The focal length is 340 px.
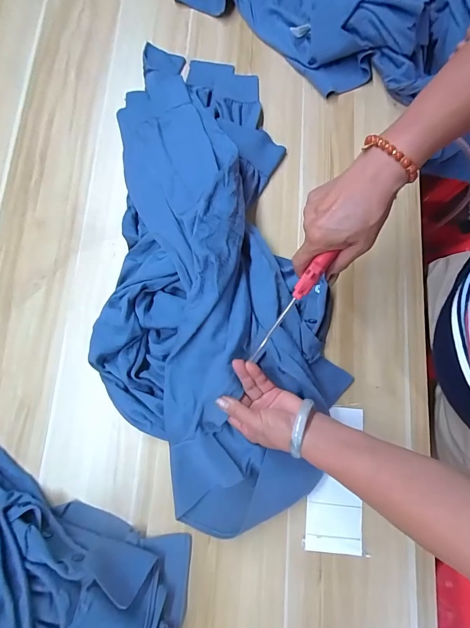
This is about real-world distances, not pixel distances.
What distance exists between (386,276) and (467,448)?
0.260 m

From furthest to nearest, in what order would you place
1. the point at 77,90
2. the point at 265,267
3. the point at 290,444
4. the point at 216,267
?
the point at 77,90
the point at 265,267
the point at 216,267
the point at 290,444

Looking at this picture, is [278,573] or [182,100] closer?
[278,573]

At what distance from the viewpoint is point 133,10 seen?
634 millimetres

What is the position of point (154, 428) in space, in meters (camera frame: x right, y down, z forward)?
(-0.113, 0.160, 0.470)

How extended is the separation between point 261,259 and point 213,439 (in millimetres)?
264

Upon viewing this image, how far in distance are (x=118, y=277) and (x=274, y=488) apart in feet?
1.249

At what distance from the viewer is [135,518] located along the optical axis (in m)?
0.459

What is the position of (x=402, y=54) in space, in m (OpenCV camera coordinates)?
(0.280, -0.435, 0.564)

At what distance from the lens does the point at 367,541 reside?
0.454 meters

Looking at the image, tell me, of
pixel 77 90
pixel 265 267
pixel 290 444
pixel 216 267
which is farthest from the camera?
pixel 77 90

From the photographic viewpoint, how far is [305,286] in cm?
36.5

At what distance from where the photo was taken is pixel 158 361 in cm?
49.3

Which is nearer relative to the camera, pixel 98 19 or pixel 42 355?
pixel 42 355

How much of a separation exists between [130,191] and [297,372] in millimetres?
379

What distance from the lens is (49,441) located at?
48.3 centimetres

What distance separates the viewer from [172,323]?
48.2cm

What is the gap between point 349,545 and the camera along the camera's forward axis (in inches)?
17.79

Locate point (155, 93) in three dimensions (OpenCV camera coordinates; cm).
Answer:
(-12.7, -35.2, 53.9)

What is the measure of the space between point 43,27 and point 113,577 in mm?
857

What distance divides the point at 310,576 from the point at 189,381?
0.297m

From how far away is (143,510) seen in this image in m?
0.464

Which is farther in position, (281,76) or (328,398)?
(281,76)
